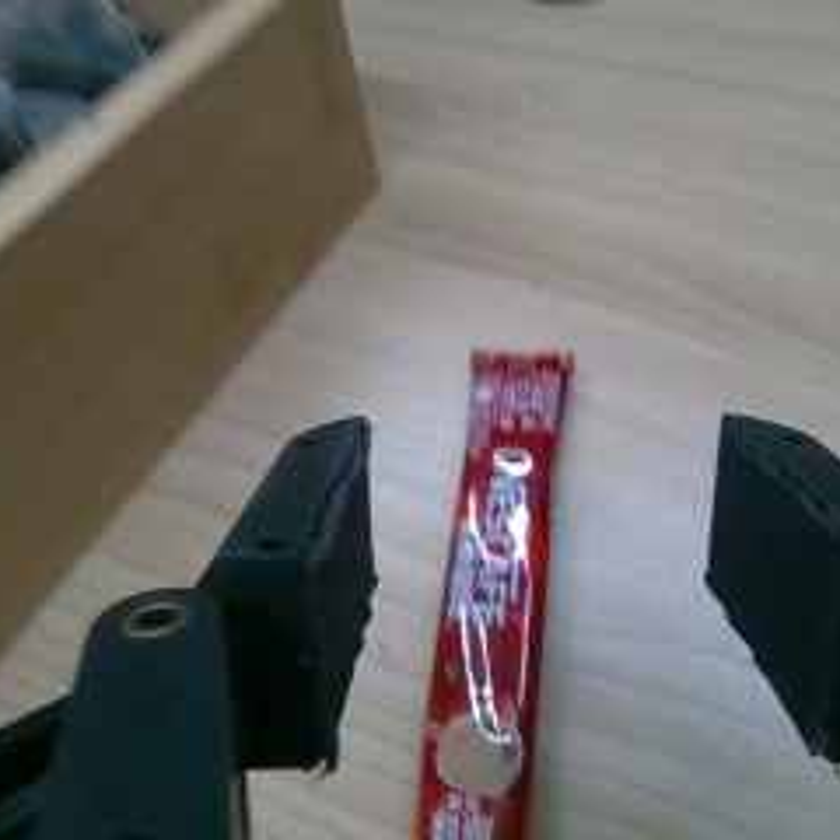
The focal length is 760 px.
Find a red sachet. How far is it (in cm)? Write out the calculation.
Position in the image: (502, 593)
Edges: (446, 591), (543, 600)
Span in pixels = √((543 − 446)² + (600 − 591)²) = 97 px
Actual span ≈ 2.0 cm
Distance = focal length × actual span / span in pixels = 760 × 2.0 / 97 = 15.7 cm
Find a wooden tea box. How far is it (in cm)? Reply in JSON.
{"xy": [36, 369], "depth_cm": 15.7}
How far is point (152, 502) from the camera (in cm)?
19.2
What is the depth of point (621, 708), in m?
0.155
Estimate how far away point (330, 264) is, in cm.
23.7
